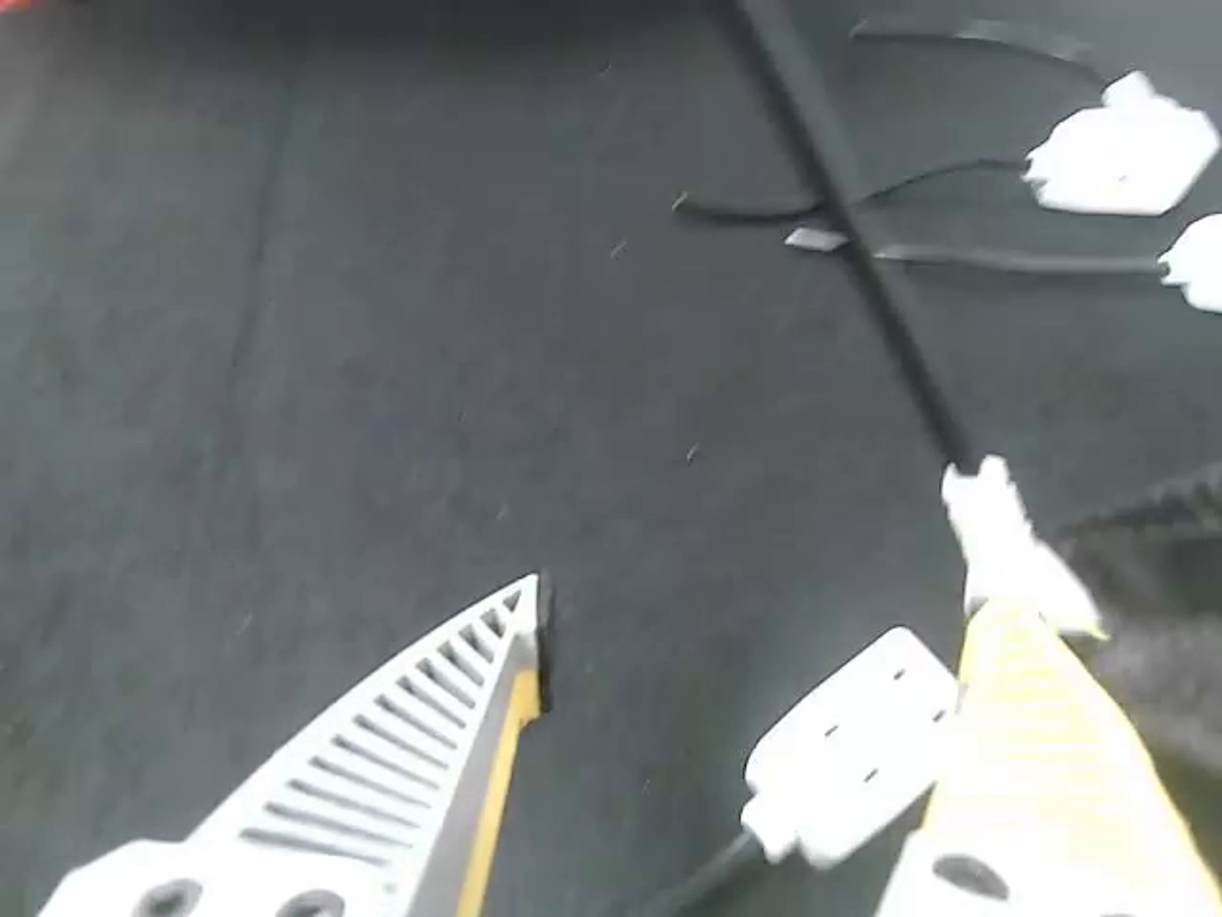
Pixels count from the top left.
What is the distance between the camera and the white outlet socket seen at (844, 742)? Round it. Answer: 0.21 m, roughly.
